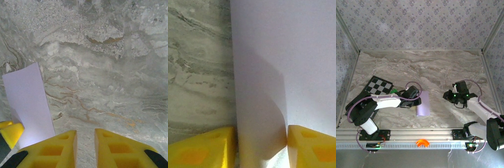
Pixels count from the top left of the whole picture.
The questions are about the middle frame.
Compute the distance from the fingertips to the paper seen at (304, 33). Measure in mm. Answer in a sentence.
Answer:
The paper seen at (304, 33) is located 56 mm from the end effector's fingertips.
